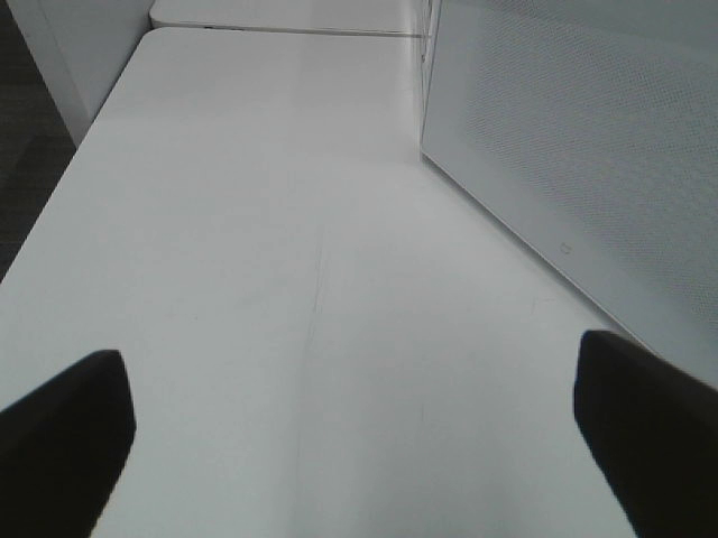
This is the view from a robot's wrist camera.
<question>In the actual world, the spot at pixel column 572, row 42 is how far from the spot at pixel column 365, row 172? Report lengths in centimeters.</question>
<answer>Approximately 25cm.</answer>
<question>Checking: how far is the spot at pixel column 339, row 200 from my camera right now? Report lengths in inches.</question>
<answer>Roughly 21in.</answer>
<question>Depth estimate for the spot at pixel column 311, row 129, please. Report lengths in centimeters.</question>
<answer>Roughly 61cm from the viewpoint.</answer>
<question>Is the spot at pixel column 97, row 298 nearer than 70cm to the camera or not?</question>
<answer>Yes</answer>
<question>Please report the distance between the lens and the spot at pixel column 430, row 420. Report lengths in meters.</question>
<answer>0.38m, roughly.</answer>
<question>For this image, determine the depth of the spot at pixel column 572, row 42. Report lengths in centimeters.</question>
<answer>Depth: 36cm.</answer>
